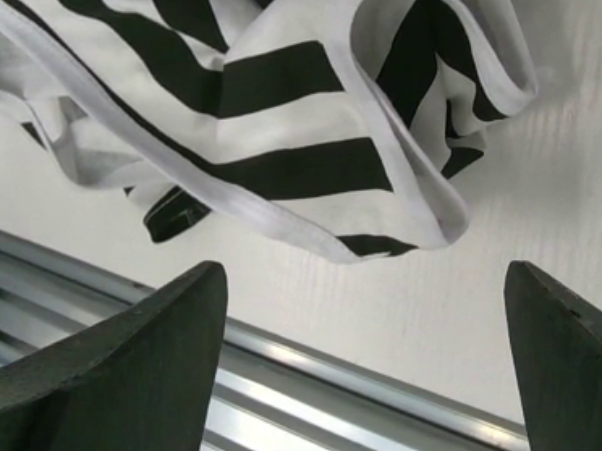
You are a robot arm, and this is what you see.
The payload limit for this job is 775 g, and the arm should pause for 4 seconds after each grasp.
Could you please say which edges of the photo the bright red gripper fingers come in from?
They're dark, not red; lower left and right.
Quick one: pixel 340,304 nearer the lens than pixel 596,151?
No.
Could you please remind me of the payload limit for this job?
The payload limit is 775 g.
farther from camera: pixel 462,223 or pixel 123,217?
pixel 123,217
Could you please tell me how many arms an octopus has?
An octopus has eight arms.
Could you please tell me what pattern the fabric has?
Dark and white stripes
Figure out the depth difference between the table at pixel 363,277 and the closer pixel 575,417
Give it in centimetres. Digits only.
19.8
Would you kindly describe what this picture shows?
A crumpled, striped dark and white cloth lies on a pale surface beside metal rails, with two dark gripper fingers at the lower corners.
